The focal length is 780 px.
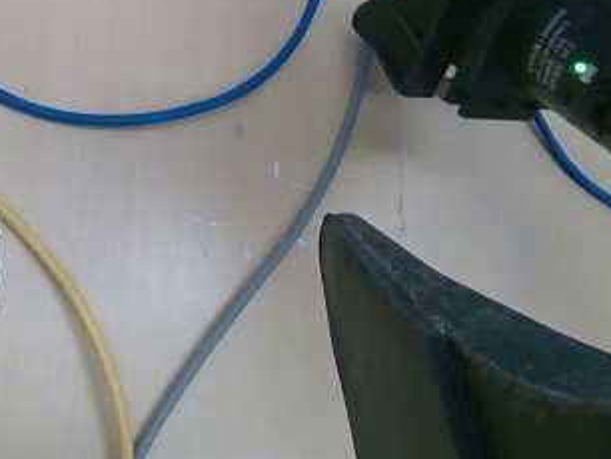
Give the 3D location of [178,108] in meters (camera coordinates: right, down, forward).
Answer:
(-0.064, -0.061, 0.387)

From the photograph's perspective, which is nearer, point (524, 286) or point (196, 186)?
point (196, 186)

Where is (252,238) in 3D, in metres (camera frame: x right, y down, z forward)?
(-0.028, 0.004, 0.401)

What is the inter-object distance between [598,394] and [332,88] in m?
0.381

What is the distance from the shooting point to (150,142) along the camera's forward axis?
1.252 feet

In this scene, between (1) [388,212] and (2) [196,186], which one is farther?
(1) [388,212]

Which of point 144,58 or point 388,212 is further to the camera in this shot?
point 388,212

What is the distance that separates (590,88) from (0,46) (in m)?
0.257

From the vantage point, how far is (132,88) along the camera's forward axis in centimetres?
38.1

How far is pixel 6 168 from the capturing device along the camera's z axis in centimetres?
34.6

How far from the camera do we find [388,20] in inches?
15.36

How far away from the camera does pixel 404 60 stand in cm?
38.3

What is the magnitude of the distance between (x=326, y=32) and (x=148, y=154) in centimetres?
13.2

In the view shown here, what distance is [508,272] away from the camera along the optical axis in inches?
18.72

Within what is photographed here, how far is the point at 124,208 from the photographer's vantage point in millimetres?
370

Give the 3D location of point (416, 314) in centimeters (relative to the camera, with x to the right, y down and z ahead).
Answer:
(1.3, 1.0, 9.7)

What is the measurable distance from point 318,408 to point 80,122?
0.184 meters

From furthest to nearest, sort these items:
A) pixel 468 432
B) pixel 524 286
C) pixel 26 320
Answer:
pixel 524 286 > pixel 26 320 > pixel 468 432

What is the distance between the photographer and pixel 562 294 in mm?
492

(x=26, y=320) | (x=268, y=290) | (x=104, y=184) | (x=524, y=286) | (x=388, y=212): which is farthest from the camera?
(x=524, y=286)

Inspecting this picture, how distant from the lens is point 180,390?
369 millimetres

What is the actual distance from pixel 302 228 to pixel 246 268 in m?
0.038

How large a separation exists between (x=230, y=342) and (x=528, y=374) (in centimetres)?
31.9
